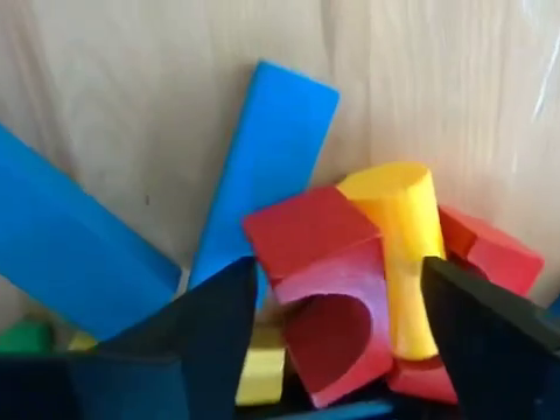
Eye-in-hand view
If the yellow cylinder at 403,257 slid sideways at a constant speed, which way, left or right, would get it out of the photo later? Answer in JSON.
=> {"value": "left"}
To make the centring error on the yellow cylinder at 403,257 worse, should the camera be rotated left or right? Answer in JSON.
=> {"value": "left"}
